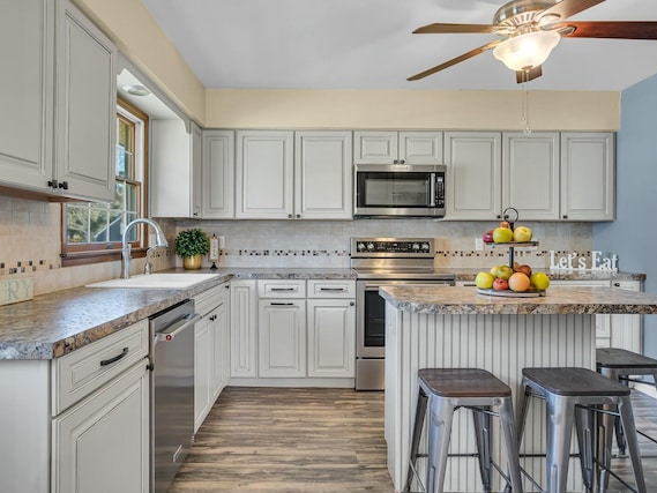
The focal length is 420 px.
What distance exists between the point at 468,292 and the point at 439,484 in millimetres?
844

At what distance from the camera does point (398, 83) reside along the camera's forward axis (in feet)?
11.5

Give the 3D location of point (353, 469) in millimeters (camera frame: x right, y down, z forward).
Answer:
(128, 1137, 2172)

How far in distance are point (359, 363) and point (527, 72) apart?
7.42 ft

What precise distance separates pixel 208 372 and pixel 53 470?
158 cm

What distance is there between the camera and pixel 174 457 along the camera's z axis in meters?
1.93

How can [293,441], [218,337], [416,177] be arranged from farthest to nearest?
[416,177] → [218,337] → [293,441]

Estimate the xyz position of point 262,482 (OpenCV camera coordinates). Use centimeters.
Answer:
(-32, 114, 204)

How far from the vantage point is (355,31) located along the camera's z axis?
2.62m

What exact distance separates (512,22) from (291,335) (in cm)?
248

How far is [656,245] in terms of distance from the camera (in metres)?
3.31

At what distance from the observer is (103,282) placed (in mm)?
2407

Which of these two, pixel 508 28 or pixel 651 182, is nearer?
pixel 508 28

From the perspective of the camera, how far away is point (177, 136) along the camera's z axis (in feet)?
10.9

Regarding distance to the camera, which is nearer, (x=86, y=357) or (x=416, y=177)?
(x=86, y=357)

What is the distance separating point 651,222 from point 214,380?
11.4ft

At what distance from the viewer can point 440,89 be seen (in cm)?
365

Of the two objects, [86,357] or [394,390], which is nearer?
[86,357]

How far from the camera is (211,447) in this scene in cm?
236

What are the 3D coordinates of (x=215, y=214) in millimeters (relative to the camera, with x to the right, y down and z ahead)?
(-978, -279, 3626)

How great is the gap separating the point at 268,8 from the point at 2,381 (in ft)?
7.12

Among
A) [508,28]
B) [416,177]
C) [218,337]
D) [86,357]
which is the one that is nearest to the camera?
[86,357]

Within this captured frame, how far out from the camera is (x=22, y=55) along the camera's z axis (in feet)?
4.48
